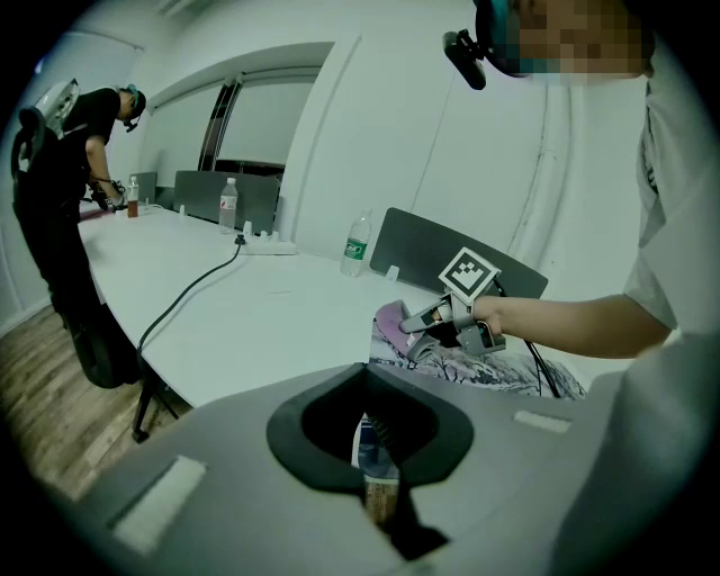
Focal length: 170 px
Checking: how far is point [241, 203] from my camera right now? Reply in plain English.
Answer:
Close to 23.3 in.
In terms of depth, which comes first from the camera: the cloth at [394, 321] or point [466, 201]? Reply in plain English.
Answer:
That's the cloth at [394, 321].
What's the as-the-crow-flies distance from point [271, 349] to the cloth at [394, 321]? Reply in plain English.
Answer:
8.8 in
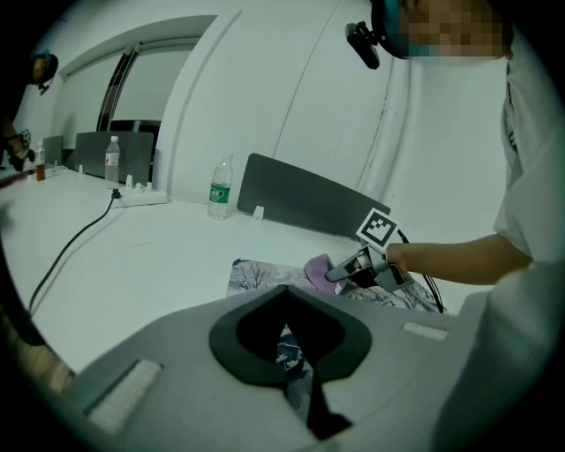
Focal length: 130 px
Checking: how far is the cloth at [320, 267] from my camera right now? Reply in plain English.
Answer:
Close to 12.0 in.
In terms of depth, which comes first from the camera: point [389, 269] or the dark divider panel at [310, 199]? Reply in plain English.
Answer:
That's point [389, 269].
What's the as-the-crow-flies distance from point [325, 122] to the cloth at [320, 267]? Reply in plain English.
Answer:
26.1 in
